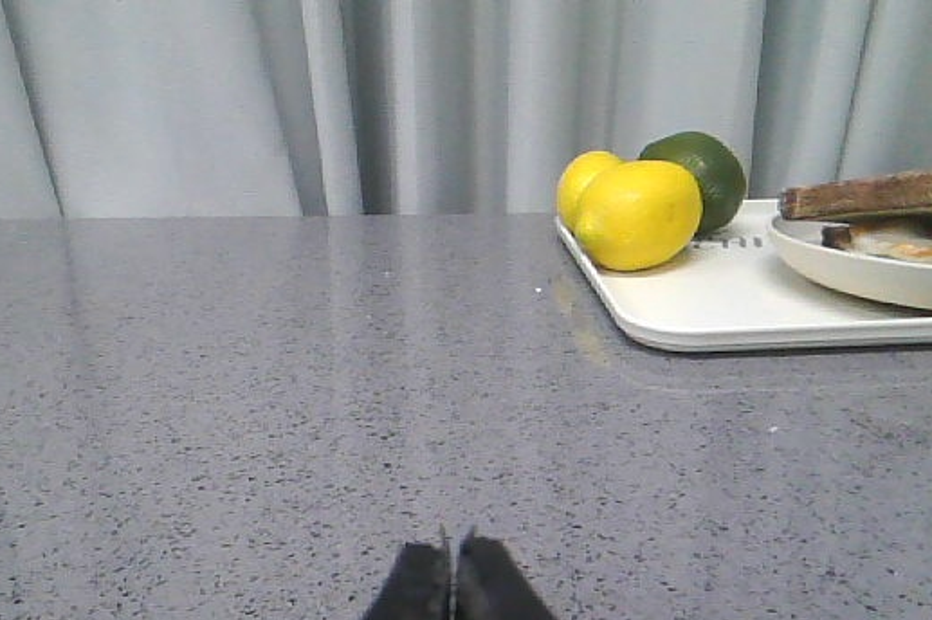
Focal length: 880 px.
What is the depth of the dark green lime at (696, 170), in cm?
59.8
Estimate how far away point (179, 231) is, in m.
0.661
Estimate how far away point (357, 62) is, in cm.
68.3
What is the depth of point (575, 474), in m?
0.308
